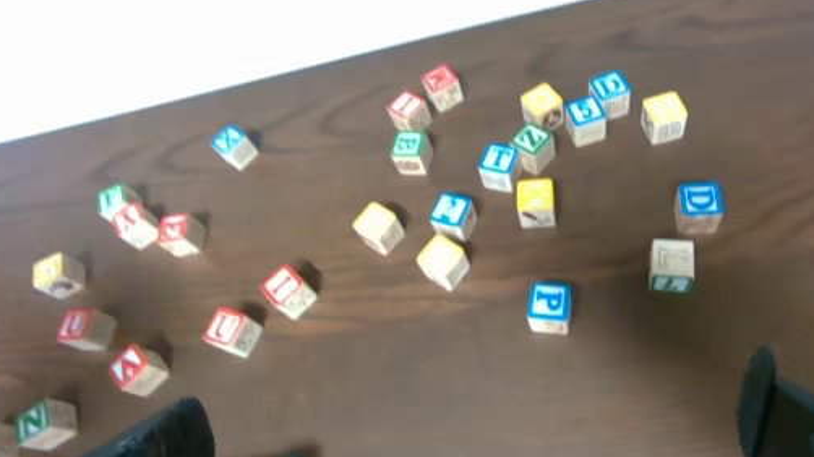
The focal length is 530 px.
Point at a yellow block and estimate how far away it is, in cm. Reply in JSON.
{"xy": [534, 193], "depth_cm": 44.7}
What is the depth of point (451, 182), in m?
0.51
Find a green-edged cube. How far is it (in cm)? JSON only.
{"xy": [412, 148], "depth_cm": 50.1}
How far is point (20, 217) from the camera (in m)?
0.61
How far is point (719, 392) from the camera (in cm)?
37.2
